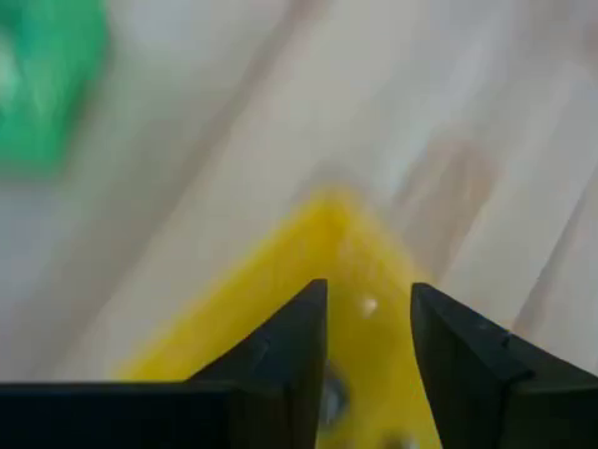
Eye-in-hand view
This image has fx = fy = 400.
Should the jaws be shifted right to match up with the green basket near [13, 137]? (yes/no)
no
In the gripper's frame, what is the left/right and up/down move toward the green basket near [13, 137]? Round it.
left: 15 cm, up: 3 cm
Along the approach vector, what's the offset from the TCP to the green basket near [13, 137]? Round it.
8 cm
